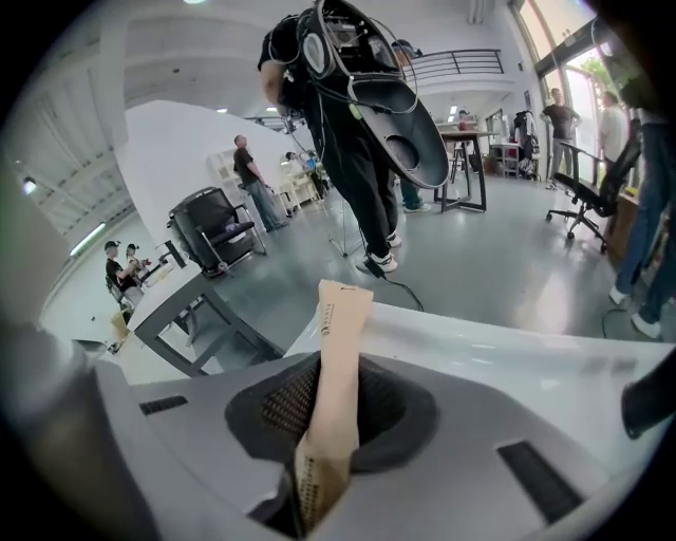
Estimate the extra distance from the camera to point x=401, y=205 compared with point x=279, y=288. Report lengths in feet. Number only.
2.3
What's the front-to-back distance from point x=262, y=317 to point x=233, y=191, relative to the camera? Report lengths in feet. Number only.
5.6
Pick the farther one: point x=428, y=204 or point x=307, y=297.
point x=428, y=204
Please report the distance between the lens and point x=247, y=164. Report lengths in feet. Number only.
6.7
